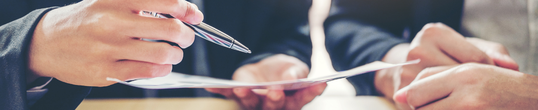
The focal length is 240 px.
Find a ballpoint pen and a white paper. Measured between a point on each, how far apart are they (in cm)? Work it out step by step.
Ballpoint pen: pixel (208, 34), depth: about 21.7 cm
White paper: pixel (231, 83), depth: about 19.8 cm
Gap in the image plane: about 4.8 cm
Depth gap = 21.7 - 19.8 = 1.9 cm
Distance = sqrt(gap in the image plane^2 + depth gap^2) = sqrt(4.8^2 + 1.9^2) = 5.2 cm
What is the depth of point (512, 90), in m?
0.219
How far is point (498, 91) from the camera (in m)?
0.220
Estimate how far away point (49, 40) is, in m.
0.197
